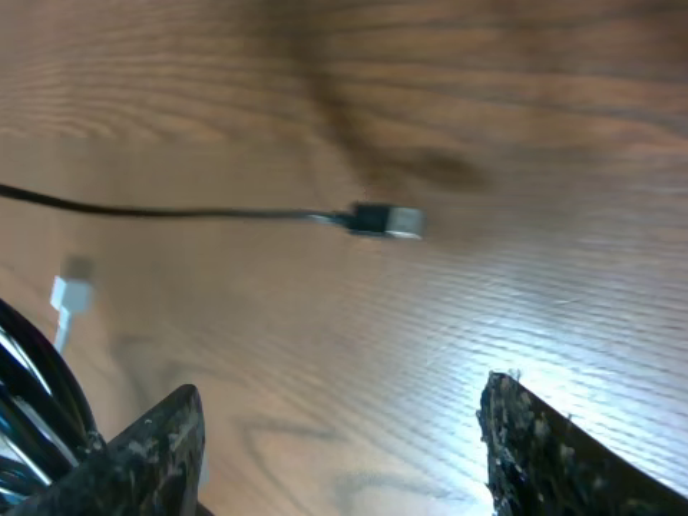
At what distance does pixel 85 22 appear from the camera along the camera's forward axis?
0.44m

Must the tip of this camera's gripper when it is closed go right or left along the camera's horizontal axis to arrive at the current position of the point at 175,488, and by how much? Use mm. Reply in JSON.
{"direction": "left", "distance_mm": 29}

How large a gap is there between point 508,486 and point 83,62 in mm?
522

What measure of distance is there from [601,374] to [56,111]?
563 millimetres

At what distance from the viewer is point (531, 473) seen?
7.2cm

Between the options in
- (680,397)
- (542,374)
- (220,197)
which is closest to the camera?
(680,397)

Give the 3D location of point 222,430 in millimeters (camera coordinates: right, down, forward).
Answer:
(-98, 140, 374)

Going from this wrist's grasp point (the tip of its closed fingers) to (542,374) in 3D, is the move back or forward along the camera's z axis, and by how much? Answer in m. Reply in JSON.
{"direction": "forward", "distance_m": 0.119}

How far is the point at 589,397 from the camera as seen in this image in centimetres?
20.3

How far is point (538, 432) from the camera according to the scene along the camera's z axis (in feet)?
0.24

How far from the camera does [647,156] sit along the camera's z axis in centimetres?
18.0

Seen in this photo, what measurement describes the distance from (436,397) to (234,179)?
0.653ft

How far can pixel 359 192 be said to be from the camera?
0.27 m

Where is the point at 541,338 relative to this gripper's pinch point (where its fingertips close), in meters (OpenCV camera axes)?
(0.092, 0.002, 0.118)

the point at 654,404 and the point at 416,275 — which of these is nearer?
the point at 654,404

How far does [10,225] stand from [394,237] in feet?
2.05

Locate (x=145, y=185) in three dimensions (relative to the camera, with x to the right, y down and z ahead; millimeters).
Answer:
(-174, -64, 402)

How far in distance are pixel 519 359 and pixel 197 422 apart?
6.66 inches

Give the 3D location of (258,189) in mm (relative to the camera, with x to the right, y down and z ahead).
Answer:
(-58, -46, 315)

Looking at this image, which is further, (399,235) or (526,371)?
(399,235)

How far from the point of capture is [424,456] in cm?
25.8

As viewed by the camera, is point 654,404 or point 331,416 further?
point 331,416

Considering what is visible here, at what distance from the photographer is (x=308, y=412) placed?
0.31m

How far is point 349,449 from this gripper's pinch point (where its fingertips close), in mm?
215

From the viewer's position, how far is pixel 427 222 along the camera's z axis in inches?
9.48

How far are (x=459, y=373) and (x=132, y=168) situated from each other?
335 mm

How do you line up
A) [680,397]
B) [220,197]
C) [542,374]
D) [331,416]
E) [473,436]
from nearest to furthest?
[680,397], [542,374], [473,436], [331,416], [220,197]
